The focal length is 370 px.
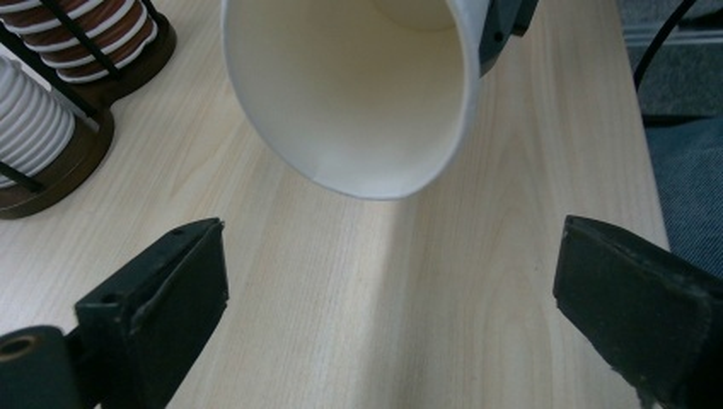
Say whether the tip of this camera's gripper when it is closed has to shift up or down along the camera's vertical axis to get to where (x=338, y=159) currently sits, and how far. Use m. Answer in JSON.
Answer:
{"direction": "up", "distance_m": 0.022}

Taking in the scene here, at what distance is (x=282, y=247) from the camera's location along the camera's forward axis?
19.2 cm

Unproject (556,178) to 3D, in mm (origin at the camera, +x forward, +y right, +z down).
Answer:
(183, 97, -13)

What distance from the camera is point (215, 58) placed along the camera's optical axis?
0.953 ft

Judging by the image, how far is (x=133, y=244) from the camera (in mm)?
212

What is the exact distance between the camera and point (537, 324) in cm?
15.2

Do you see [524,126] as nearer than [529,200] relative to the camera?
No

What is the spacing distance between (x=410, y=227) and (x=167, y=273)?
131mm

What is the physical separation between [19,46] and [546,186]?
30.6 centimetres

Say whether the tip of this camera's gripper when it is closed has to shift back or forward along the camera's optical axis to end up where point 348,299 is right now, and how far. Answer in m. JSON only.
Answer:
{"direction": "forward", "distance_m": 0.058}

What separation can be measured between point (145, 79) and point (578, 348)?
33.1 cm

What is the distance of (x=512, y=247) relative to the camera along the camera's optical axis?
6.68 inches

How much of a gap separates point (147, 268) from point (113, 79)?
0.924ft

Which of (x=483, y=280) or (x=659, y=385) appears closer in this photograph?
(x=659, y=385)

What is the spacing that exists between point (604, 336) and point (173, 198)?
0.224 meters

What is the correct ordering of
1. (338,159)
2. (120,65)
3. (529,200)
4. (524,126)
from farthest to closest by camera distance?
(120,65)
(524,126)
(529,200)
(338,159)

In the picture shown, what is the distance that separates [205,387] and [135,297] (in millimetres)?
127

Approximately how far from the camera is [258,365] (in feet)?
0.538

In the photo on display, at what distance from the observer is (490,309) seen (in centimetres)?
15.8

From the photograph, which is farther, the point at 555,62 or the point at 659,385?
the point at 555,62

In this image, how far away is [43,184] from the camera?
23.6 centimetres

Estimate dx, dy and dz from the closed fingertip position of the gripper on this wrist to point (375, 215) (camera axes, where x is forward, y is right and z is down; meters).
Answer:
(0.078, -0.002, -0.002)

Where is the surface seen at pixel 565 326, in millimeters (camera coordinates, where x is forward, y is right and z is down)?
(149, 83, 49)

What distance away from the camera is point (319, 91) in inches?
4.98

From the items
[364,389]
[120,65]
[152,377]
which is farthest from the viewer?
[120,65]

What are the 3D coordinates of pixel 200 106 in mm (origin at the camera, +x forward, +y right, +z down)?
(264, -115, -71)

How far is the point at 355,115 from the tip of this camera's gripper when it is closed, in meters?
0.043
